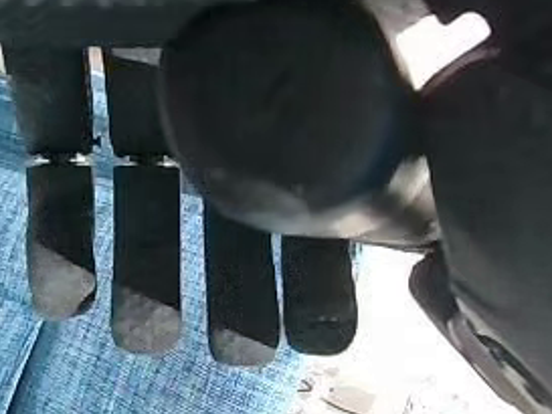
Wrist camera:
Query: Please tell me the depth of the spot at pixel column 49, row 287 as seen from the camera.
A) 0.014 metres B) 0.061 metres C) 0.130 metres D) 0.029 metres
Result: C) 0.130 metres
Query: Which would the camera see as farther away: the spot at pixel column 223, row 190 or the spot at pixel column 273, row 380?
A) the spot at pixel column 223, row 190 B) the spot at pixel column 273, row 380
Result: B) the spot at pixel column 273, row 380
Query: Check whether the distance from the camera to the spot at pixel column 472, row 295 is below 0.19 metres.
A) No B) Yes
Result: B) Yes
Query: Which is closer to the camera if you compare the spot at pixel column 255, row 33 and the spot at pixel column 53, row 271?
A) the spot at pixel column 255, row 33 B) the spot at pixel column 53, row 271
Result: A) the spot at pixel column 255, row 33
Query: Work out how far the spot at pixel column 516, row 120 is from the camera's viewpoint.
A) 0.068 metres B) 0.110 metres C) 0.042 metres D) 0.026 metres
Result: A) 0.068 metres
